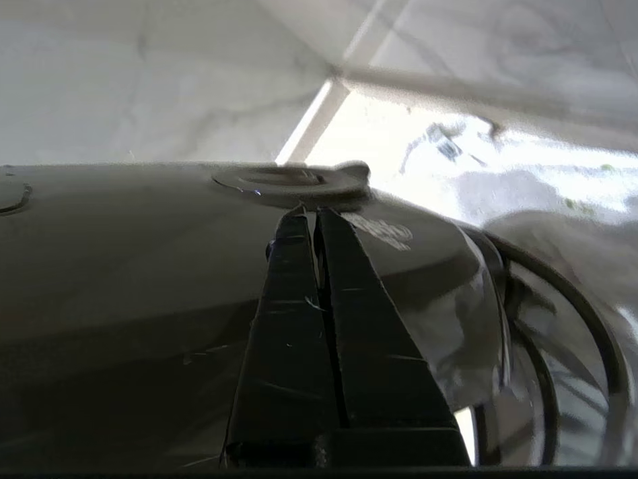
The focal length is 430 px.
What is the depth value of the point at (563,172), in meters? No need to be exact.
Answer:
0.40 m
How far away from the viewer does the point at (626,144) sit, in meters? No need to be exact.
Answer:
0.37 m
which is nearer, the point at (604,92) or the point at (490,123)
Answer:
The point at (604,92)
